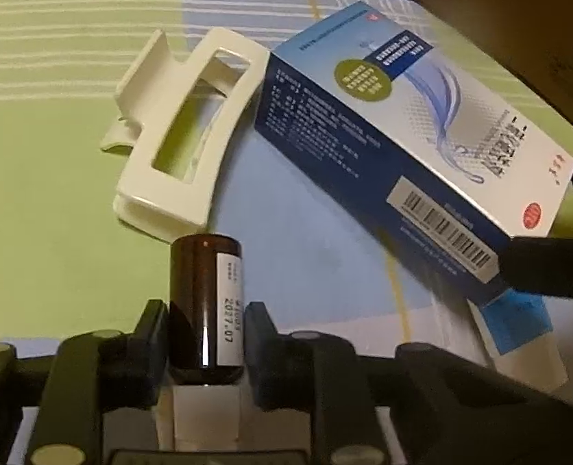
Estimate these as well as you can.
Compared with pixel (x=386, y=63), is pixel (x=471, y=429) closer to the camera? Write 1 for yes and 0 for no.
1
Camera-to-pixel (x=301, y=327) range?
about 7.5 inches
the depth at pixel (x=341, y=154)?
about 7.6 inches
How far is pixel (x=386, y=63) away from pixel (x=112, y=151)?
about 4.5 inches
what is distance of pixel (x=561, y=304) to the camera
about 9.2 inches
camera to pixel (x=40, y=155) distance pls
about 7.2 inches
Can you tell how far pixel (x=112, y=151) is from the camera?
about 7.6 inches
